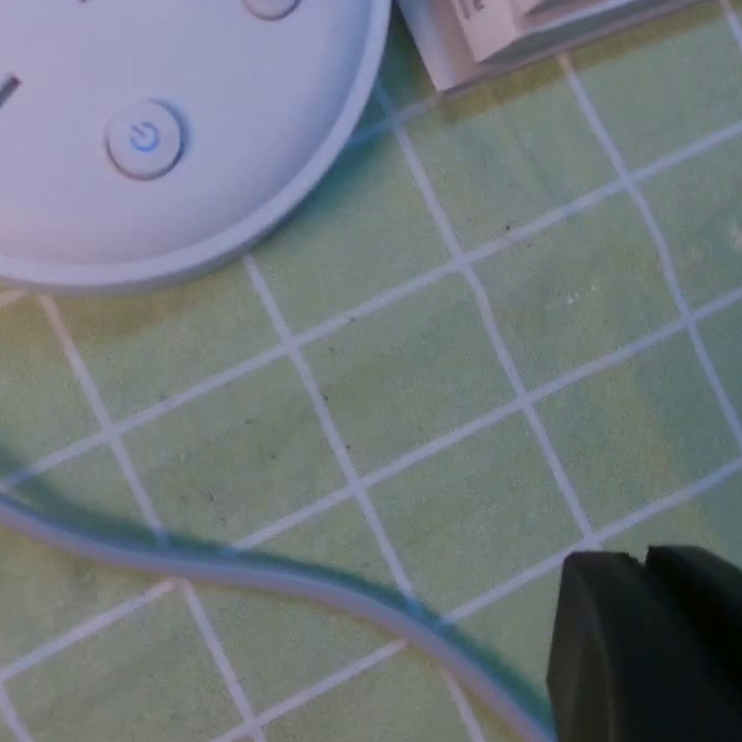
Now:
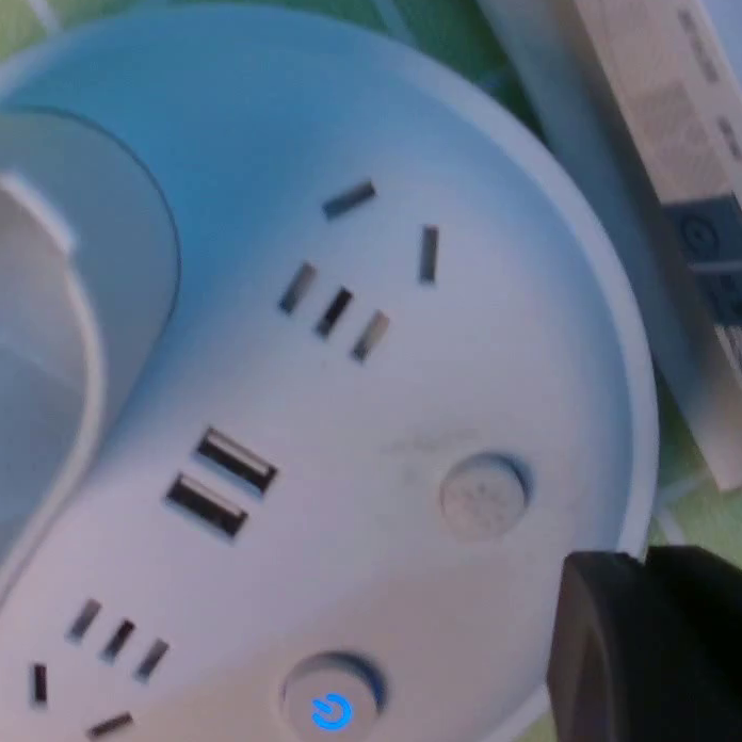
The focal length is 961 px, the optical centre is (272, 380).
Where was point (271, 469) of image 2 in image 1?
out of view
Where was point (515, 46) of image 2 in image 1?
out of view
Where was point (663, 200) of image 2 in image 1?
out of view
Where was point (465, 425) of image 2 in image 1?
out of view
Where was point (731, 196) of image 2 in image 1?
out of view
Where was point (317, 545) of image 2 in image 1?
[146, 10]
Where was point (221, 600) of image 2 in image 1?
[68, 47]
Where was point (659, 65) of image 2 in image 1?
out of view
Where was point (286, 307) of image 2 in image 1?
out of view
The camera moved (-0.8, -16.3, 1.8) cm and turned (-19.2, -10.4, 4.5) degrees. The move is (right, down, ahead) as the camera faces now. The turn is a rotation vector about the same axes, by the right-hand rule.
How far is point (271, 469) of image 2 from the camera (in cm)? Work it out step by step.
Match in image 1: out of view, so can't triangulate
Estimated depth ≈ 14.4 cm
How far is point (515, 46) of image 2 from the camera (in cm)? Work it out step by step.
Match in image 1: out of view, so can't triangulate
Estimated depth ≈ 14.6 cm
